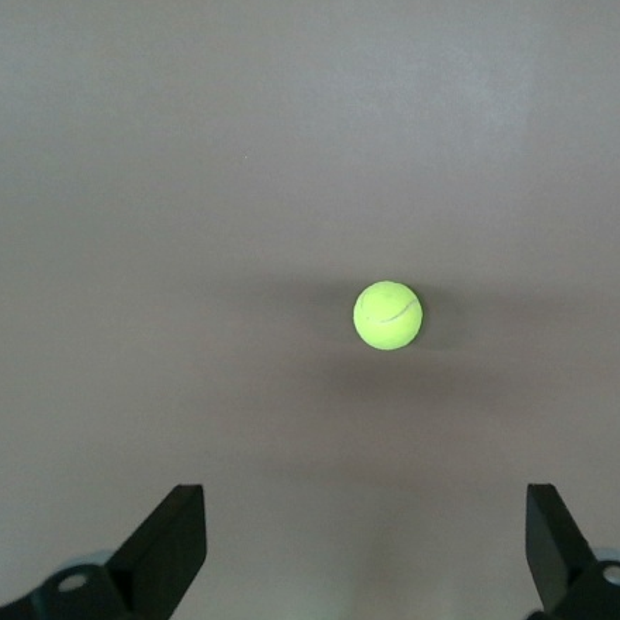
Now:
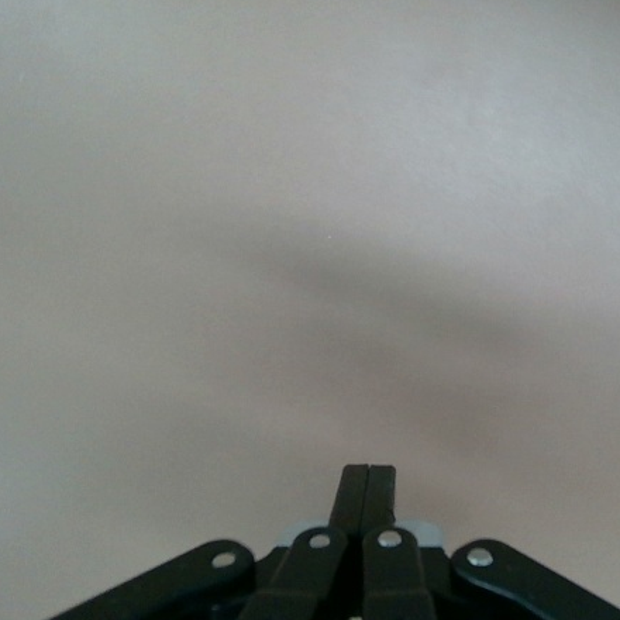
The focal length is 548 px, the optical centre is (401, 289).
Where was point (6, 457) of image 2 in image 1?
[38, 427]
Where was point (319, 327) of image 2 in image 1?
[262, 232]
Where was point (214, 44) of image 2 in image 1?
[103, 13]
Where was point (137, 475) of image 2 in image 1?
[151, 409]
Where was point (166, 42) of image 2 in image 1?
[63, 24]
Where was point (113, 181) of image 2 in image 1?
[55, 158]
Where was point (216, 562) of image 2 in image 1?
on the gripper
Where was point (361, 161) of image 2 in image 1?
[254, 77]
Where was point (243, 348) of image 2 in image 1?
[205, 270]
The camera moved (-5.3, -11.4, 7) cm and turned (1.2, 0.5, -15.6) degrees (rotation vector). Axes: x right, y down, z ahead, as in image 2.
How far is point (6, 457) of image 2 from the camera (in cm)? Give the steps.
In image 1: (38, 427)
Lens distortion: small
With the camera's turn undone = (38, 427) rotated by (-1.2, -0.5, 15.6) degrees = (4, 335)
Disparity in y = 335 - 457 = -122 px
Pixels from centre = 335 - 289 = 46 px
Depth = (focal length * move down - pixels from centre * move ahead) / disparity = (548 * (-11.4) - 46 * 7) / (-122) = (-6247.2 - 322) / (-122) = -6569.2 / (-122) = 53.8 cm
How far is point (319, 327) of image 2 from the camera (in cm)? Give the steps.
In image 1: (262, 232)
Lens distortion: small
With the camera's turn undone = (262, 232) rotated by (-1.2, -0.5, 15.6) degrees = (276, 207)
Disparity in y = 207 - 327 = -120 px
Pixels from centre = 207 - 289 = -82 px
Depth = (focal length * move down - pixels from centre * move ahead) / disparity = (548 * (-11.4) - (-82) * 7) / (-120) = (-6247.2 - (-574)) / (-120) = -5673.2 / (-120) = 47.3 cm
